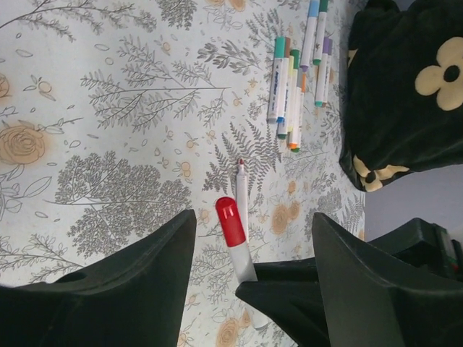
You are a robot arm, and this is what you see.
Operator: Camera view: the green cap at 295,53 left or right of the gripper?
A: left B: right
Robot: B
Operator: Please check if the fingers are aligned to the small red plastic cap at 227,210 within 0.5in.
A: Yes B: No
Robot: B
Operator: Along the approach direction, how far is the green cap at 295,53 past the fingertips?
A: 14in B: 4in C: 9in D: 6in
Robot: A
